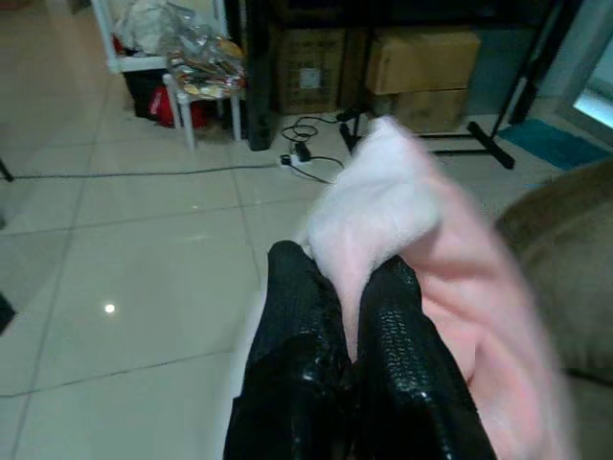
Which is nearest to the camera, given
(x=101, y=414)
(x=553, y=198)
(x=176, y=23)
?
(x=553, y=198)

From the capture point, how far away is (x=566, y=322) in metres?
0.535

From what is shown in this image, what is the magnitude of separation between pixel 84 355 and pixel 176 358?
23.3 cm

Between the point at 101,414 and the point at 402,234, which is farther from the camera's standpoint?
the point at 101,414

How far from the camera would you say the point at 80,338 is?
3.348 feet

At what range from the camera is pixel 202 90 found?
1501mm

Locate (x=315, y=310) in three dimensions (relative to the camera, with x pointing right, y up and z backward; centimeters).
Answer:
(0.1, -1.4, -6.5)

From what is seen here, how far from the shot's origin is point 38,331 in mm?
1032

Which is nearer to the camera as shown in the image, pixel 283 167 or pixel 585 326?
pixel 585 326

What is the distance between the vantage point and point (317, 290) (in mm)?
69

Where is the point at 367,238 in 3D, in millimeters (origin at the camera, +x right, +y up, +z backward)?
(12, -2, -81)

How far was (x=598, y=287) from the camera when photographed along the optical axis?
1.654 feet

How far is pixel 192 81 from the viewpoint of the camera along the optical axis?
58.84 inches

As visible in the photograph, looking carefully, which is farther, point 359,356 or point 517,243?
point 517,243

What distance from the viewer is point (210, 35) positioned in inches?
57.82

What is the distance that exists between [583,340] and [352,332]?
61.8cm

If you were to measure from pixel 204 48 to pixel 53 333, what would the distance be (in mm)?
1049

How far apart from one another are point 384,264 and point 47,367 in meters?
1.159

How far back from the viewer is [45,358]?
0.981 m

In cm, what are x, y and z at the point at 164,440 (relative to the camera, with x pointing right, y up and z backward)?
(-31.9, -46.6, -86.2)

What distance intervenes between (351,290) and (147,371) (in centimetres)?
103.7

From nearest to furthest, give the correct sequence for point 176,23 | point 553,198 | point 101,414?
point 553,198 < point 101,414 < point 176,23

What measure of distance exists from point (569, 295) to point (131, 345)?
3.169 ft
